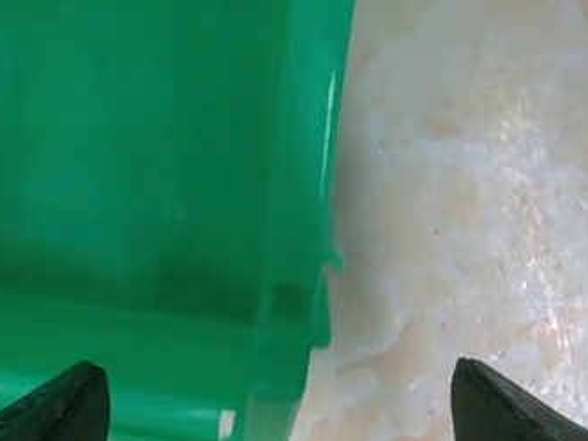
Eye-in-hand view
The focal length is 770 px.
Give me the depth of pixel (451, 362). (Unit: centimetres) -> 21.2 centimetres
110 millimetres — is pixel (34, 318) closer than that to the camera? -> No
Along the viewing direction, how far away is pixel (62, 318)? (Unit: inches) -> 7.9 inches
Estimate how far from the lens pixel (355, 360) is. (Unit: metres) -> 0.213 metres
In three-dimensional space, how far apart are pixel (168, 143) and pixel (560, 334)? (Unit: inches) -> 4.7 inches
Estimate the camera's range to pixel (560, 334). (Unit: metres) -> 0.209 metres
